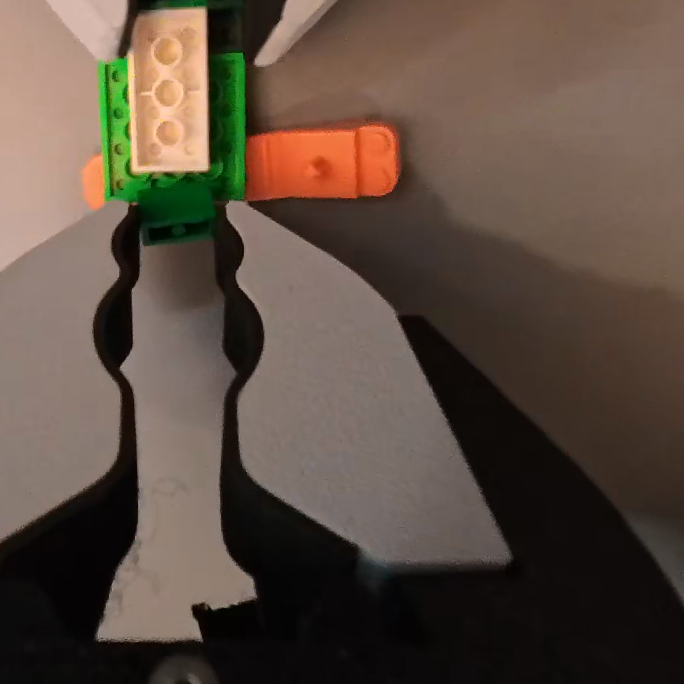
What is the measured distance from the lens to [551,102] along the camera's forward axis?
0.157 m

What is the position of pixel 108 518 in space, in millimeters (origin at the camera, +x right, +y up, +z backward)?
(-27, -19, -70)

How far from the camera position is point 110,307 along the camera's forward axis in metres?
0.092

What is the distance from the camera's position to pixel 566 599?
0.072 m

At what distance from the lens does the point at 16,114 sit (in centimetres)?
13.1

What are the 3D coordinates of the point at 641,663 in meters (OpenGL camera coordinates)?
(0.024, -0.027, -0.068)

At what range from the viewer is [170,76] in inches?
4.60

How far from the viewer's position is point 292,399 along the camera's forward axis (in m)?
0.084

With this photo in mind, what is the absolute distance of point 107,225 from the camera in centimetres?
10.7

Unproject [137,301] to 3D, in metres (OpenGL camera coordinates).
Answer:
(-0.055, 0.011, -0.160)

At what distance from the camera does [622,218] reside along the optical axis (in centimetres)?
17.4

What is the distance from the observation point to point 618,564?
7.6 centimetres
